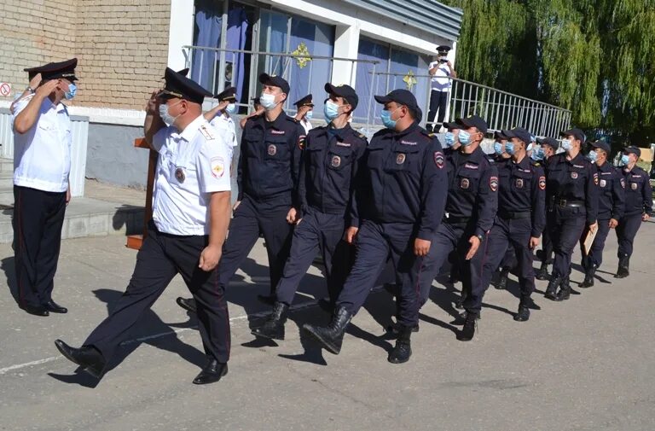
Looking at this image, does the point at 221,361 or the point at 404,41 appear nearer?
the point at 221,361

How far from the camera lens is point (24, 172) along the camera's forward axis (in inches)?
223

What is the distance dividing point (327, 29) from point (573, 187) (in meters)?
8.60

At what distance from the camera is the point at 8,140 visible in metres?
10.5

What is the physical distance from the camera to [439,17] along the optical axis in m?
18.6

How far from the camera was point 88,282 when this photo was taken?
6.88 meters

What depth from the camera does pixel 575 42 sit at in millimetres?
20859

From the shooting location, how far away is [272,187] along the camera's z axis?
6.31 m

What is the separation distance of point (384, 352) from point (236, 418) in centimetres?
184

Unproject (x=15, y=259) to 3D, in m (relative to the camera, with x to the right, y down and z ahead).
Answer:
(-2.35, 0.33, 5.84)

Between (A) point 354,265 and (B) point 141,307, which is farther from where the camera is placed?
(A) point 354,265

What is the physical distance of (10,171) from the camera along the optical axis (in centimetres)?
979

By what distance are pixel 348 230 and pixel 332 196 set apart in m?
0.40

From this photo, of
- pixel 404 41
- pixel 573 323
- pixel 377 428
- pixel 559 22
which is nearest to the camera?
pixel 377 428

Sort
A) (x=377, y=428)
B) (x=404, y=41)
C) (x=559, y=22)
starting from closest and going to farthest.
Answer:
1. (x=377, y=428)
2. (x=404, y=41)
3. (x=559, y=22)

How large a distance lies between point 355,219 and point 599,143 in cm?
510

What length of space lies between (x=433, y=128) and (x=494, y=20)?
8.57 meters

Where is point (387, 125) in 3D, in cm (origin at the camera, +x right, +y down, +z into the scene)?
(44, -65, 564)

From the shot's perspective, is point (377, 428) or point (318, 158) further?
point (318, 158)

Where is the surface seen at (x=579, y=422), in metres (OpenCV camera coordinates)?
(1.53, 1.25, 4.69)

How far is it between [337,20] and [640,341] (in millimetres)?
10307

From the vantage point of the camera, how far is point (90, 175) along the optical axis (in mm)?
12570

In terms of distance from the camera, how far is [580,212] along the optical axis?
8.49 m
